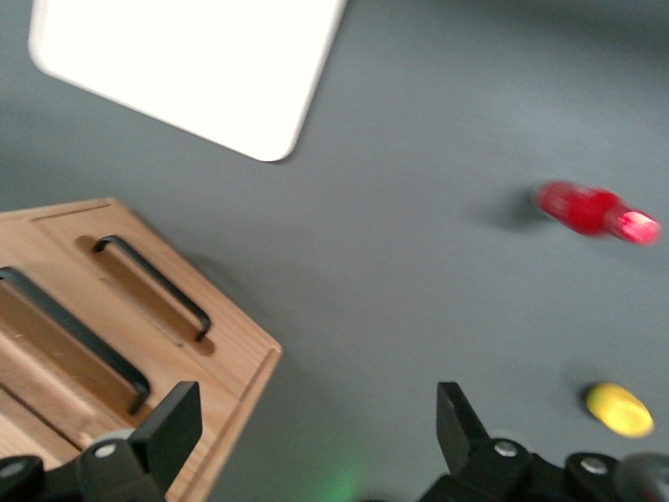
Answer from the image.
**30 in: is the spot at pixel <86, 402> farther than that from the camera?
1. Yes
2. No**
2

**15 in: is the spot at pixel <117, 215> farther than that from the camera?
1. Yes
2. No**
1

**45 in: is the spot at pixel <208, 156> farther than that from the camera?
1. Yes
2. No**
2

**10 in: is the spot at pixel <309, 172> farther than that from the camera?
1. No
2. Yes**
2

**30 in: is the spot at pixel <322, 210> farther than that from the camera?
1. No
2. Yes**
1

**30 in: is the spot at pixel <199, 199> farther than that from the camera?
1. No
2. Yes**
1

